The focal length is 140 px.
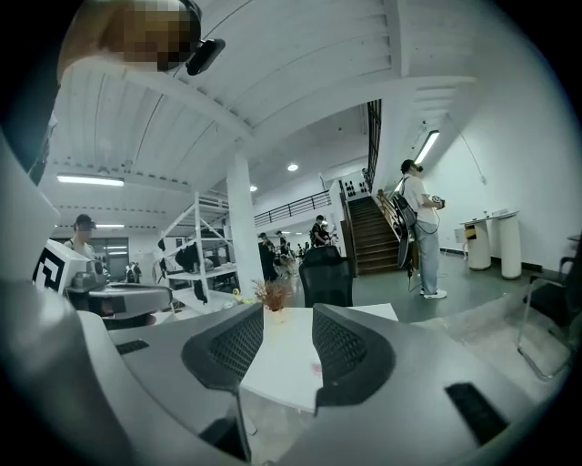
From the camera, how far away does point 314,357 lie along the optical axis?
1.305 ft

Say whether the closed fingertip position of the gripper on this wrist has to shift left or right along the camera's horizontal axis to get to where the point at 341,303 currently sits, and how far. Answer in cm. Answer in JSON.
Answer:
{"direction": "right", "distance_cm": 45.4}

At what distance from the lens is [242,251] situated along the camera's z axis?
157.0 cm

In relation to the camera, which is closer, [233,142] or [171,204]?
[233,142]

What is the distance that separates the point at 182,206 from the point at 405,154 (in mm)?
5416

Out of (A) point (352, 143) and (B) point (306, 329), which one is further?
(A) point (352, 143)

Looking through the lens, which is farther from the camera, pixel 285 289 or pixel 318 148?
pixel 318 148

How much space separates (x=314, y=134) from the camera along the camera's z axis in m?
4.526

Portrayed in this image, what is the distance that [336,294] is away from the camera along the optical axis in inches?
42.95

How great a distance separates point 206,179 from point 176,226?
0.954 m

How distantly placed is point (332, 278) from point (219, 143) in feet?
7.346

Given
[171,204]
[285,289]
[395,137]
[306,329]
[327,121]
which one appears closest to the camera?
[306,329]

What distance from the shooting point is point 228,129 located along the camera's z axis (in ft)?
4.720

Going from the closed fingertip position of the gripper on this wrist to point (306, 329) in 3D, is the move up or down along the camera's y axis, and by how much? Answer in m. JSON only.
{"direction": "down", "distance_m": 0.400}

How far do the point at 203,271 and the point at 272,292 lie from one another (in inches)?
40.06

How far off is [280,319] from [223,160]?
2263 millimetres

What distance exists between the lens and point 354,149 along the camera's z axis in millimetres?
5138

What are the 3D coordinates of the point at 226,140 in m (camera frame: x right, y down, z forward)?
(-0.878, -1.358, 1.614)

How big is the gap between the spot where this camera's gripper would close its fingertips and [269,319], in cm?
76.6

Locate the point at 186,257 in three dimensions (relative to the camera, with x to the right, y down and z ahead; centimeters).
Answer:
(-114.2, 23.5, 131.9)

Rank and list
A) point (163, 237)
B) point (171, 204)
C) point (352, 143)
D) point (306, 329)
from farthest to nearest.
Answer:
point (352, 143) > point (171, 204) > point (163, 237) > point (306, 329)

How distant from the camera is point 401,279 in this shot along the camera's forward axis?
1827 mm

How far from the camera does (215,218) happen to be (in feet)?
6.567

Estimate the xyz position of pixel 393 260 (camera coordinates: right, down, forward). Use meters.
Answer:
(2.202, 0.519, 2.448)

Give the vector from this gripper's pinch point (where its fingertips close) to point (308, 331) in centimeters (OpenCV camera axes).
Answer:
(10.1, 39.7, 45.7)

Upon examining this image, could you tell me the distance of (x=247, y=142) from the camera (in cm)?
157.4

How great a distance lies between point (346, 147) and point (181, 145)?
619.8 centimetres
